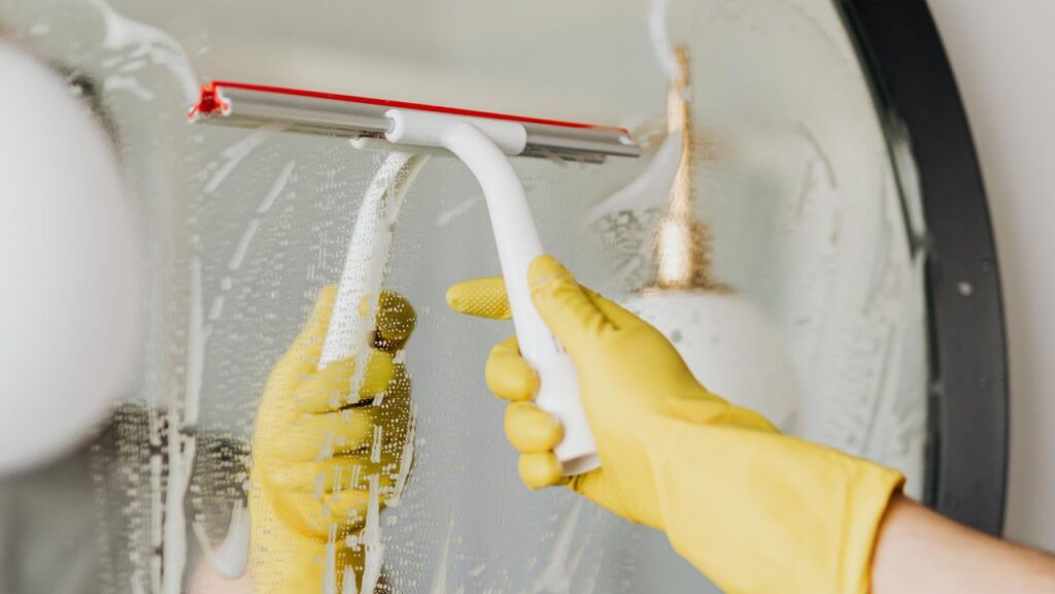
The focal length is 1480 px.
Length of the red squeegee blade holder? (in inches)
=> 8.7 inches
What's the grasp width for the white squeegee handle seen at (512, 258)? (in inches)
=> 1.0 inches
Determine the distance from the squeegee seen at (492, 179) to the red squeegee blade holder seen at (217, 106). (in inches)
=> 6.0 inches
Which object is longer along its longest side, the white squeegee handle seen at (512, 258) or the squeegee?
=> the squeegee
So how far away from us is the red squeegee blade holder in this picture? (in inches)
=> 30.3 inches
